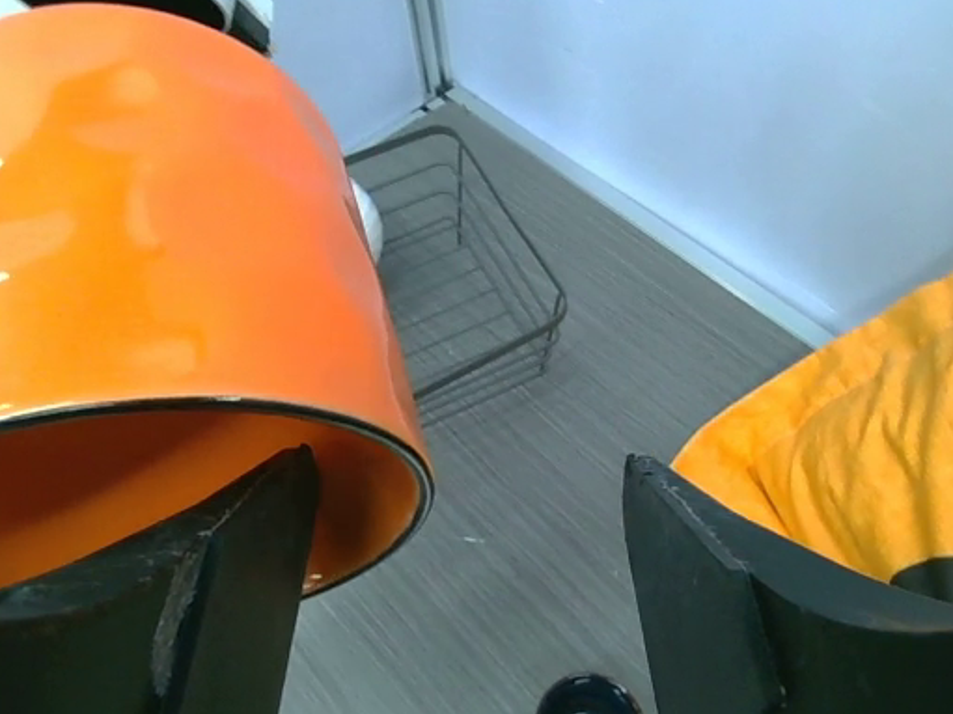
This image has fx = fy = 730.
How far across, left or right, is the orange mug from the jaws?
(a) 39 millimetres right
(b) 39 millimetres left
(b)
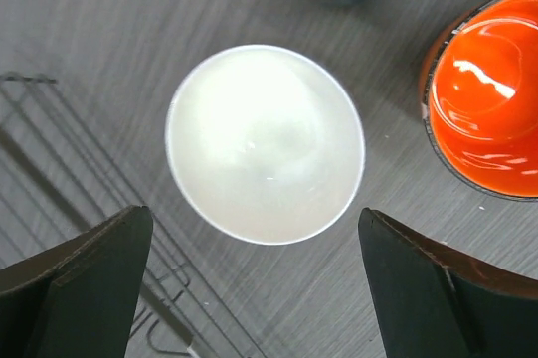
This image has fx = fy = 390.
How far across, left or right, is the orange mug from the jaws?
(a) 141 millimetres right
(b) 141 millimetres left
(a)
